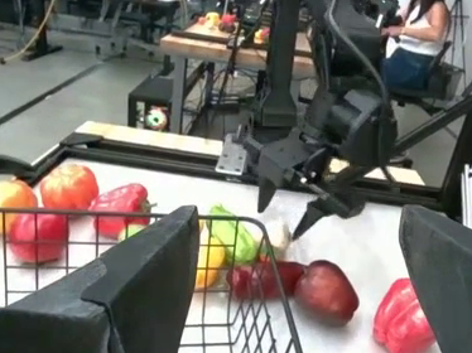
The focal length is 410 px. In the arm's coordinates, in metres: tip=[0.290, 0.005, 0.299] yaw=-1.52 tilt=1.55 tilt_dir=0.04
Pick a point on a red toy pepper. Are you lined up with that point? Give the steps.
Red toy pepper: pixel (403, 333)
Going straight down, the gripper lands: below the picture
Gap right in the picture ≈ 0.181 m
Gap up in the picture ≈ 0.241 m
Picture right, in the arm's axes = (cos(yaw), sin(yaw)) = (cos(-1.52), sin(-1.52)) = (0.051, -0.999)
Picture up, in the arm's axes = (-sin(yaw), cos(yaw)) = (0.999, 0.051)
Move = gap right · picture right + gap up · picture up = 0.181 · (0.051, -0.999) + 0.241 · (0.999, 0.051) = (0.250, -0.169) m
Goal = tip + move = (0.290, 0.005) + (0.250, -0.169) = (0.540, -0.164) m
Length of the move = √(0.250² + (-0.169)²) = 0.302 m
Lined up (within 0.02 m)? 0.302 ≥ 0.02, so no
